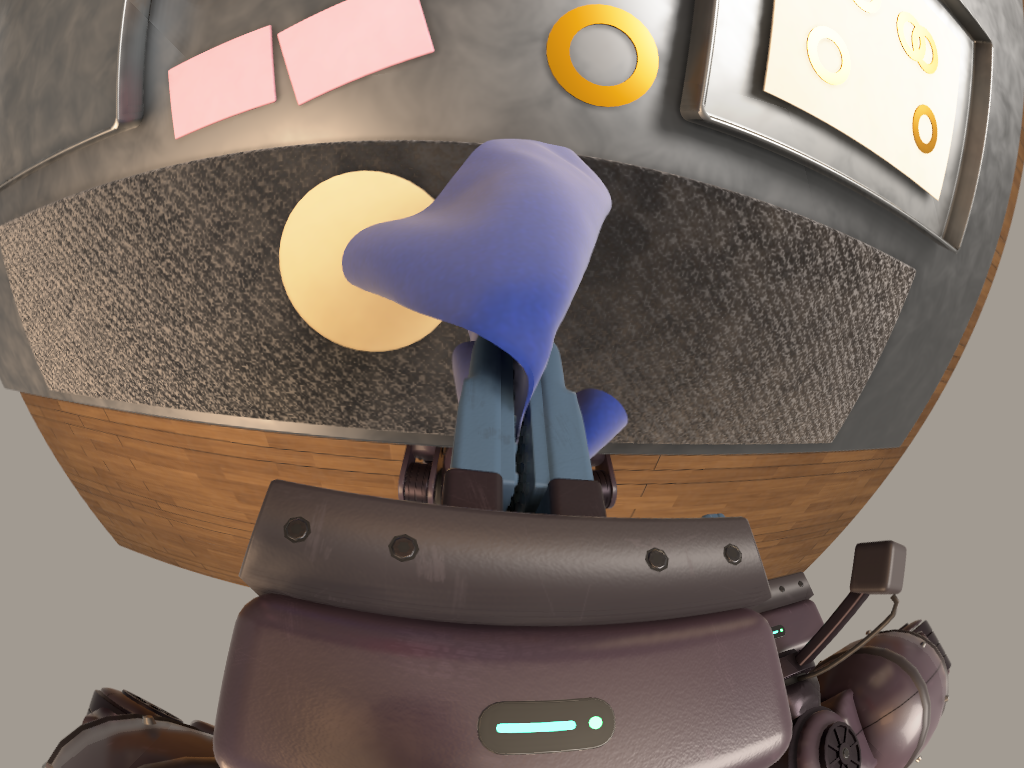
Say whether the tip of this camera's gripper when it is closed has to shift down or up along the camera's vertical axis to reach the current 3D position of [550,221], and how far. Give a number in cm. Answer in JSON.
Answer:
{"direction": "up", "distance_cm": 4.9}

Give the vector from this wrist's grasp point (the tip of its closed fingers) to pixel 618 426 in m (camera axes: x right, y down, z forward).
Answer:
(0.040, 0.016, 0.013)

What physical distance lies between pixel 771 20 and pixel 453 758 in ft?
1.534

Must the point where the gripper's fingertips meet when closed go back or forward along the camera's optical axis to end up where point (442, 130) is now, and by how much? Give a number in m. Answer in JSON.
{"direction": "forward", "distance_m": 0.145}

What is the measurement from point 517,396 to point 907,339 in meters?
0.673

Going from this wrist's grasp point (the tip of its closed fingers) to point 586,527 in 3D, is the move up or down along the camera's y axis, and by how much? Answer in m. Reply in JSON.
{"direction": "down", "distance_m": 0.026}

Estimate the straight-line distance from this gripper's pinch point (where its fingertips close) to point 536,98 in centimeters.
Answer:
26.1

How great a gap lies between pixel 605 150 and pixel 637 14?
0.421 feet

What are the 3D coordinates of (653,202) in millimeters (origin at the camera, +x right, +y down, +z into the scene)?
(120, -154, 308)

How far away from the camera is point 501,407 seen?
0.313 feet

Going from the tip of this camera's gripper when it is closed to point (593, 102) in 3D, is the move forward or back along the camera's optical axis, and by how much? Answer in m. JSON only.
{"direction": "forward", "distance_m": 0.133}

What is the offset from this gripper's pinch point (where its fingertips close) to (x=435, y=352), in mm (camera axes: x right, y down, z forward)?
(-72, -29, 252)

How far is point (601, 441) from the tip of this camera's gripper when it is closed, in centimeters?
4.0

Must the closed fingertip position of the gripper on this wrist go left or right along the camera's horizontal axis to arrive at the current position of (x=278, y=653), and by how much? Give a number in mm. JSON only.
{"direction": "left", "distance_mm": 30}

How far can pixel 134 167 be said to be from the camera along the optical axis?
0.244m

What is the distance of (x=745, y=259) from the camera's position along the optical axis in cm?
33.7

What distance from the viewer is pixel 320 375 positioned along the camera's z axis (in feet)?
1.283

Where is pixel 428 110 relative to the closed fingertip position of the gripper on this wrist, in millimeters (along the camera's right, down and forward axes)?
(-64, -214, 135)

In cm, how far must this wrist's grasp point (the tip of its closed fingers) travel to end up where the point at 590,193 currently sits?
9.8

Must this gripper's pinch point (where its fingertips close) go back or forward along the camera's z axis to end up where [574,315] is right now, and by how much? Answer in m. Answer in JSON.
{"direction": "forward", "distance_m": 0.236}
